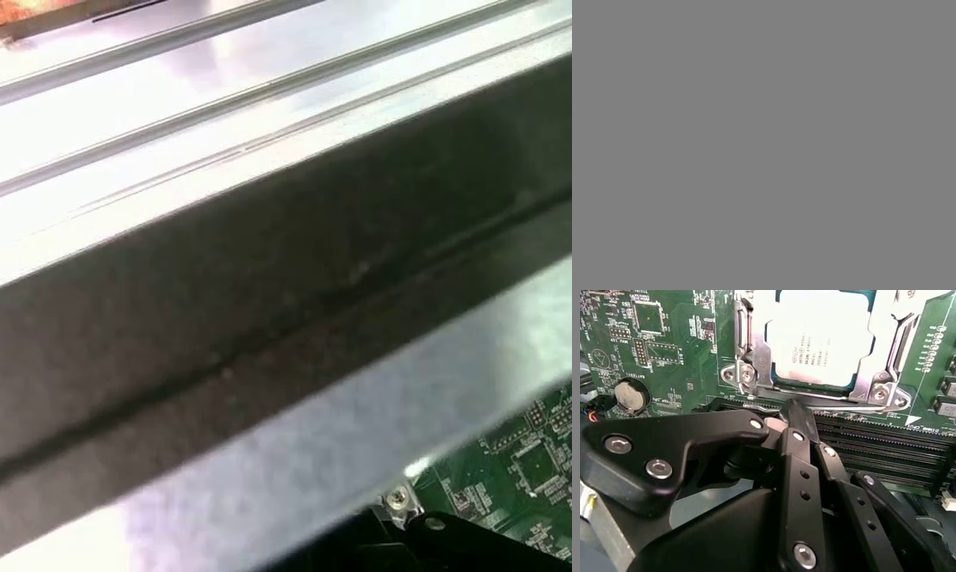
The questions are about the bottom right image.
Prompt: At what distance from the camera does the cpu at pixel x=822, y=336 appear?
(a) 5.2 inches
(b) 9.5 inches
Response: a

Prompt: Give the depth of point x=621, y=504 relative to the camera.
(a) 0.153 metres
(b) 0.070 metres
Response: b

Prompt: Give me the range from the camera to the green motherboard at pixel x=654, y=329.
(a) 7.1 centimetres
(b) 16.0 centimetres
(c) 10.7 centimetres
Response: b

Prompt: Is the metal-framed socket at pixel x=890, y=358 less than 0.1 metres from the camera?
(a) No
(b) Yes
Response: a

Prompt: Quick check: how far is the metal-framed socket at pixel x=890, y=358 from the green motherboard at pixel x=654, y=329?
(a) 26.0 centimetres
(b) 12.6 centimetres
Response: b

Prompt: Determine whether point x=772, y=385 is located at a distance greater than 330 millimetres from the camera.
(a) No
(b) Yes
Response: a

